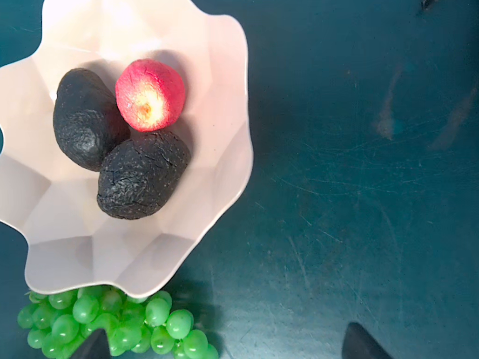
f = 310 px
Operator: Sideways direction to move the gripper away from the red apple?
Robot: right
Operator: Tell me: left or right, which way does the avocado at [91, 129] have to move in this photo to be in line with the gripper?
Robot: right
